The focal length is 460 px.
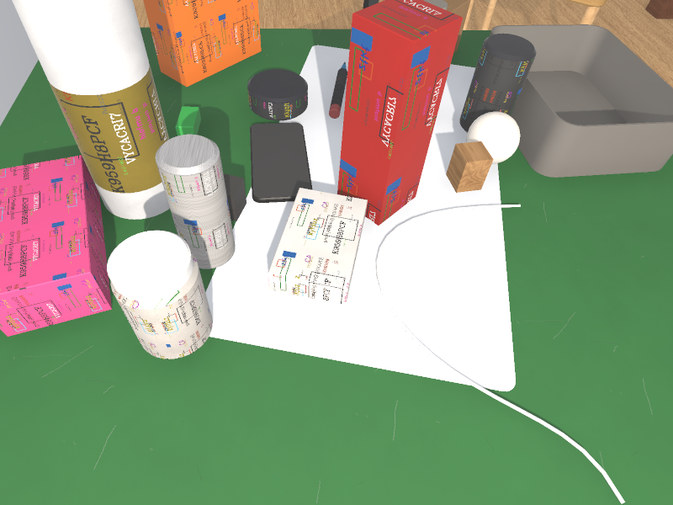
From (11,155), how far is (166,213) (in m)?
0.228

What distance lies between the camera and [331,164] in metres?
0.598

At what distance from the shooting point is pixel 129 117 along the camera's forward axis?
1.408 feet

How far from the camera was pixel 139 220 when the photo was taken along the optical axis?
0.519 m

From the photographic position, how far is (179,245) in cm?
36.1

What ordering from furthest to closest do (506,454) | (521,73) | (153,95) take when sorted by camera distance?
1. (521,73)
2. (153,95)
3. (506,454)

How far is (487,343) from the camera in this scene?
44.4 centimetres

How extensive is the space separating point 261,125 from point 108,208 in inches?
8.84

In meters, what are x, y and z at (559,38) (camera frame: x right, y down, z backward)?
(0.356, -0.342, -0.740)

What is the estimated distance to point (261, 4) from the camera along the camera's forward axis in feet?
7.466

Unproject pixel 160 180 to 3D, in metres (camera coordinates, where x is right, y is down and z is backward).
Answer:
(-0.190, -0.078, -0.499)

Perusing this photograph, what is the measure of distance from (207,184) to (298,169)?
196mm

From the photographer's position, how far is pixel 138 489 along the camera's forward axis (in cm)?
34.7

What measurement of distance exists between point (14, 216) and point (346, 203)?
0.322 meters

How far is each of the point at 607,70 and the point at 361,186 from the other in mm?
501

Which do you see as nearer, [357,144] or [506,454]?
[506,454]

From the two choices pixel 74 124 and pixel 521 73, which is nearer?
pixel 74 124

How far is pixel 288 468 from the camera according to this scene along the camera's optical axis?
1.190 feet

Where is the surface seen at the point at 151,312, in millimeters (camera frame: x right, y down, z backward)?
(-140, 45, -349)

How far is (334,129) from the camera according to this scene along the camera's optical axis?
647 mm

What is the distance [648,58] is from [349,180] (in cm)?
233.2

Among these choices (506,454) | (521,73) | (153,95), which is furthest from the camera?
(521,73)
